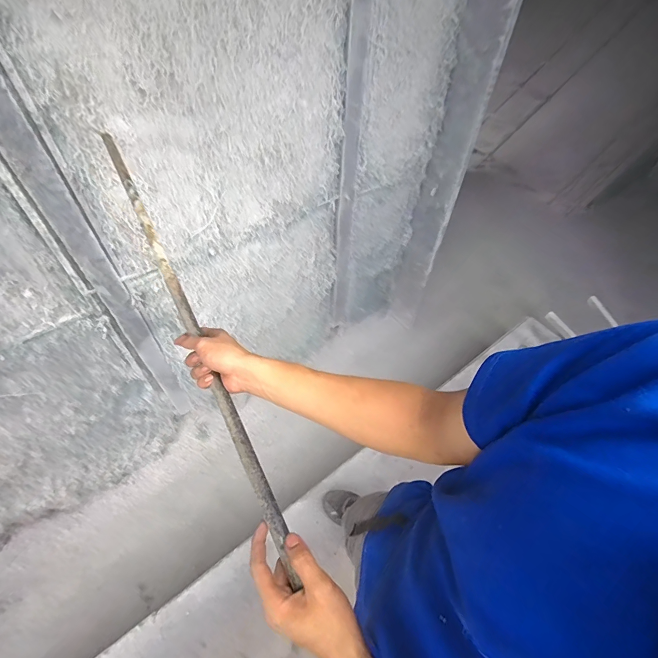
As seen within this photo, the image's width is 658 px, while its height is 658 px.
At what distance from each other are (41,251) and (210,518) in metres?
1.611

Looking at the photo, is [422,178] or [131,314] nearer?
[131,314]

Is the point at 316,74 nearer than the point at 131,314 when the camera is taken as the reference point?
Yes

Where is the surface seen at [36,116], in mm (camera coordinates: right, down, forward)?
(-723, -525, 921)

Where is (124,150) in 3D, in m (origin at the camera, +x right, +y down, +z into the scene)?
(-0.604, -0.527, 1.101)

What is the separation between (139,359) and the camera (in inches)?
66.61

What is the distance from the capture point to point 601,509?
7.62 inches

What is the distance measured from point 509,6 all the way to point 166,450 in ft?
8.662

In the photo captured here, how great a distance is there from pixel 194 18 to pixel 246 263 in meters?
0.871

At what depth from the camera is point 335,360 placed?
2688 mm

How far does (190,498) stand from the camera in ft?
6.859

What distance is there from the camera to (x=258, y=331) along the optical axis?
2.079 meters

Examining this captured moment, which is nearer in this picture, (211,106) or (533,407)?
(533,407)

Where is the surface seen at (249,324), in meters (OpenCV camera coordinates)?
(-0.427, -0.024, 2.000)

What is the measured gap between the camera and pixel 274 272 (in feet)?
6.082

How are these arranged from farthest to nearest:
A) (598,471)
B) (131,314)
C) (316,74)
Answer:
(131,314) > (316,74) > (598,471)

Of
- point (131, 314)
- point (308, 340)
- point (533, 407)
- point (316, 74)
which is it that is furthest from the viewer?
point (308, 340)

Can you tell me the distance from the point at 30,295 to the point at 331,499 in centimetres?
125.7

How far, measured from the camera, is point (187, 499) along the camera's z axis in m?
2.084

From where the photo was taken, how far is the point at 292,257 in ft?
6.136

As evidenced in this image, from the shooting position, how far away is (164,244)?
4.531ft

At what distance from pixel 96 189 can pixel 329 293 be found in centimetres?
139.6

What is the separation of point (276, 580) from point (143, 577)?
193.3 centimetres
